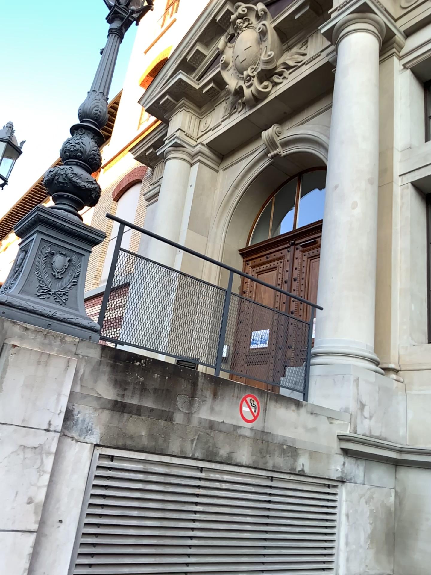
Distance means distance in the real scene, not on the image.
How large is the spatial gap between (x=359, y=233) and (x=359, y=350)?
1.23 meters

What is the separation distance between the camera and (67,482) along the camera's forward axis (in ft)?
8.25

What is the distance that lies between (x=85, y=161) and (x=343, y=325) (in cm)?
290

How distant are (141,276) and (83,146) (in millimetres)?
993

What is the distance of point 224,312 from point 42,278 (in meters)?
1.61

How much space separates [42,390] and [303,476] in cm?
223

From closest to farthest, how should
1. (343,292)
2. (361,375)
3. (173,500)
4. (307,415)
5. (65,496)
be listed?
(65,496) → (173,500) → (307,415) → (361,375) → (343,292)

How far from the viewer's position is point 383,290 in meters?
4.94

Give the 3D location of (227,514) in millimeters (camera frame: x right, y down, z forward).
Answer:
(80, 1557, 3191)

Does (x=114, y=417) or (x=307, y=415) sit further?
(x=307, y=415)

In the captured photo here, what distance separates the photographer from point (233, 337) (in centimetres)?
399

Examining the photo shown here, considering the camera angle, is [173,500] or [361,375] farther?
[361,375]

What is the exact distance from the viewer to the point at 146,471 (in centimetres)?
287

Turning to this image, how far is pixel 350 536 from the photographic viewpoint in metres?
3.89

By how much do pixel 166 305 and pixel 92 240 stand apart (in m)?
0.81

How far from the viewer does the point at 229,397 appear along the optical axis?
10.9 ft

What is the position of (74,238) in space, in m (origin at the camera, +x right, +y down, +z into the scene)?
(-0.89, -0.27, 3.02)

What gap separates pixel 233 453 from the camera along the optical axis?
330cm

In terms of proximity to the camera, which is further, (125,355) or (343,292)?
(343,292)

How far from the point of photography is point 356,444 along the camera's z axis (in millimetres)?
4086

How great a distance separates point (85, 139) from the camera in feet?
10.8

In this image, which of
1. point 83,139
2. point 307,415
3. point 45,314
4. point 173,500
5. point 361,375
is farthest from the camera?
point 361,375

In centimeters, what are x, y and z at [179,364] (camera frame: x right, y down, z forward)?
(-23, 53, 309)
